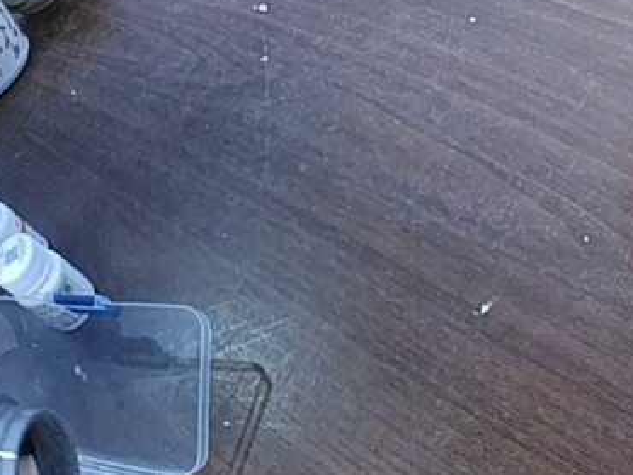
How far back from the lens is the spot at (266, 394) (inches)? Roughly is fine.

Approximately 9 inches.

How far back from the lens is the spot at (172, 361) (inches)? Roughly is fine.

Approximately 10 inches.

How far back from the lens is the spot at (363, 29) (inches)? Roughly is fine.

Approximately 13 inches.

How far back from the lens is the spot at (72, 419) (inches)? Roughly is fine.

Approximately 10 inches.

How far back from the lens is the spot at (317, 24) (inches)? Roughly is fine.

Approximately 13 inches.

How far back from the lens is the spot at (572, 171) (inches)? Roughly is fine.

Approximately 10 inches.

